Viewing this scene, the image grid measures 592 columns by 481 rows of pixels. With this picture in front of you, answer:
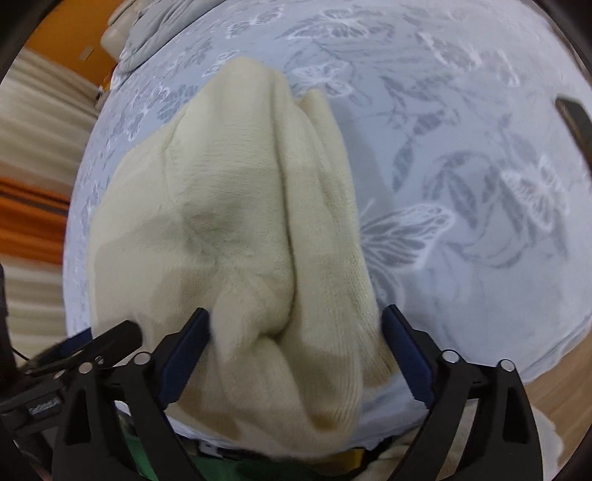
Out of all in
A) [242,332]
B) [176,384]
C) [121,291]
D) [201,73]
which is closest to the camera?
[176,384]

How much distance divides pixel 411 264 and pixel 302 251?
68 millimetres

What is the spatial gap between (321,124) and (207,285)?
117mm

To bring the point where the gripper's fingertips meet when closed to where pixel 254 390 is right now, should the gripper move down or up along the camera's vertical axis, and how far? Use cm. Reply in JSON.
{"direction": "down", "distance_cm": 2.8}

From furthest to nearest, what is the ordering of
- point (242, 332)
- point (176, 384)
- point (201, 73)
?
1. point (201, 73)
2. point (242, 332)
3. point (176, 384)

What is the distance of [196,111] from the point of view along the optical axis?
131 mm

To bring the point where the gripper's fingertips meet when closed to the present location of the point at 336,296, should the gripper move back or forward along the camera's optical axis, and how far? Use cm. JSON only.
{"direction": "back", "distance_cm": 3.1}

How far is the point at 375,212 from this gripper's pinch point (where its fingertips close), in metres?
0.08

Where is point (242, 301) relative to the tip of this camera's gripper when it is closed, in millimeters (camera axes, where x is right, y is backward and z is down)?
(-26, 27, -12)

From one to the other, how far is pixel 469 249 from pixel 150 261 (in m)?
0.20

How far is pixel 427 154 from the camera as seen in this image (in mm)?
129

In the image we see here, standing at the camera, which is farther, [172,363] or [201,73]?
[201,73]

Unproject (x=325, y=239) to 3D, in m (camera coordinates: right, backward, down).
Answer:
(0.013, -0.103, -0.004)

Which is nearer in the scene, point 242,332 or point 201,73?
point 242,332

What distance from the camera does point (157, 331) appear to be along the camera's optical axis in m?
0.11

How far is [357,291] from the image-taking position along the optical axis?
0.10 meters

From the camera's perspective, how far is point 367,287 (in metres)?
0.10

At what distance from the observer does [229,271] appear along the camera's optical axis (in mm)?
111

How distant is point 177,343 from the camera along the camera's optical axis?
77 mm

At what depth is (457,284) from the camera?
11.0cm

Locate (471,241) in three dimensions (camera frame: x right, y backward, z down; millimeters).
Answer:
(106, -110, -5)

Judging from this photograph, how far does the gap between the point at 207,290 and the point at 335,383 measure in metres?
0.08

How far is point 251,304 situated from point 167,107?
374mm

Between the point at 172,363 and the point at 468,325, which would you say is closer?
the point at 172,363

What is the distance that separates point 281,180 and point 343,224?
3.7cm

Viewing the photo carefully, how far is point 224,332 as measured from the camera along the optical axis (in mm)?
98

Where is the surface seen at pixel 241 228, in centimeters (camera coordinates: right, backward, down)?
(-2.7, -11.0, -1.0)
